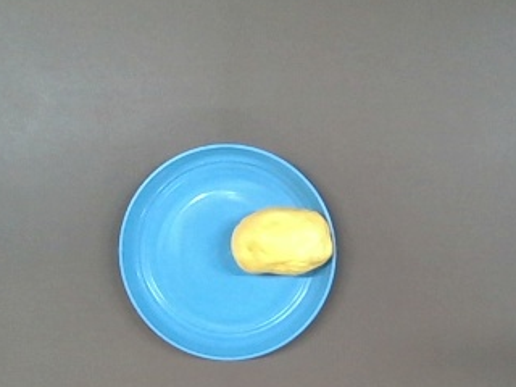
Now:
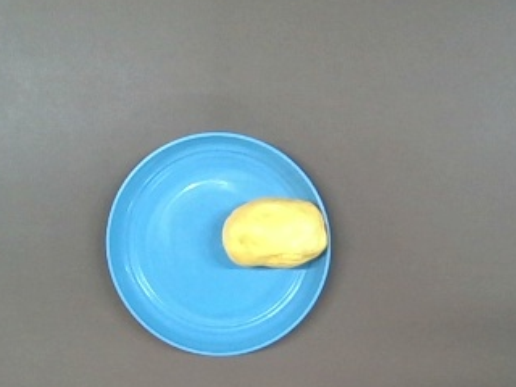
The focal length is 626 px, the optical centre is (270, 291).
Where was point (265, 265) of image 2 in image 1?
[272, 272]
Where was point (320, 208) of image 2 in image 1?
[325, 218]
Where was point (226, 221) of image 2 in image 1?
[235, 229]
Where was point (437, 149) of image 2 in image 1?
[439, 162]
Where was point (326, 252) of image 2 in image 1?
[331, 260]
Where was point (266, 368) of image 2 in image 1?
[272, 373]
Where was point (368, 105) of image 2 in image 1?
[373, 119]
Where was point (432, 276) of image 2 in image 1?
[434, 285]
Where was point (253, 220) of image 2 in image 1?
[262, 228]
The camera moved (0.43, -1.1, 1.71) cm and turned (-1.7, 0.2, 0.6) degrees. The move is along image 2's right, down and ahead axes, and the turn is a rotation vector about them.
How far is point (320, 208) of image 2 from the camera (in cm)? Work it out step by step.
In image 1: (325, 218)
Lens distortion: small
With the camera's turn undone = (325, 218) rotated by (1.7, -0.2, -0.6) degrees = (322, 199)
Disparity in y = 199 - 208 = -9 px, too small to triangulate
Depth ≈ 55.1 cm
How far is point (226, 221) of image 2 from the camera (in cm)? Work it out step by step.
In image 1: (235, 229)
Lens distortion: small
With the camera's turn undone = (235, 229) rotated by (1.7, -0.2, -0.6) degrees = (232, 211)
Disparity in y = 211 - 221 = -10 px
Pixels from centre = 211 - 291 = -80 px
Depth = (focal length · move down - pixels from centre · move ahead) / disparity = (626 · (-1.1) - (-80) · 1.71) / (-10) = (-688.6 - (-136.8)) / (-10) = -551.8 / (-10) = 55.2 cm
